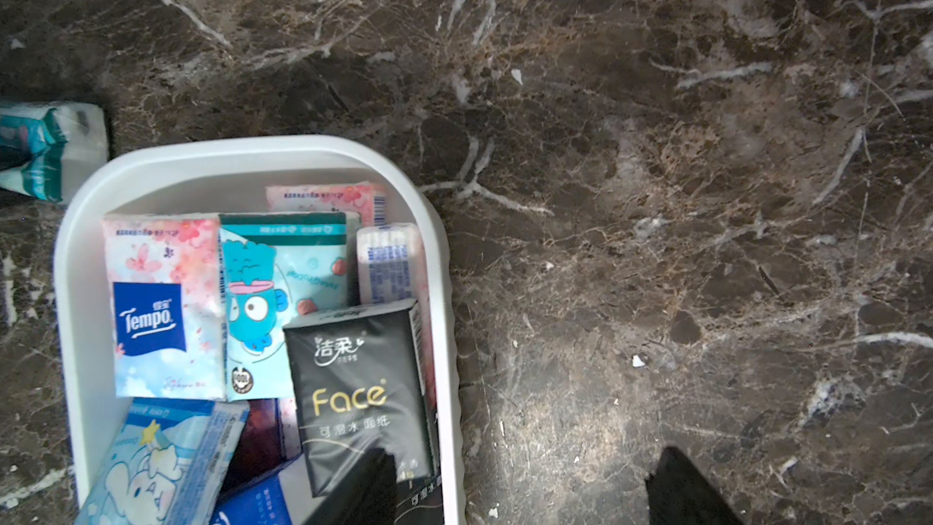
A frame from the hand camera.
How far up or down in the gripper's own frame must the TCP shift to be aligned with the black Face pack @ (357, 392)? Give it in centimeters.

Down by 3.0 cm.

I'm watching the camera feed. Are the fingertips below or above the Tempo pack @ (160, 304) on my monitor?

Below.

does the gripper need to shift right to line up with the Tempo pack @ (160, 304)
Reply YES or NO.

NO.

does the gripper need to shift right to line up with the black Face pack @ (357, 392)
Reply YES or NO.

NO.

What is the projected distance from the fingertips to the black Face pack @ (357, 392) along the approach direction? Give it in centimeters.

4.6 cm.

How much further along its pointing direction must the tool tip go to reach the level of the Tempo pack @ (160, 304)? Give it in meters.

0.075 m.

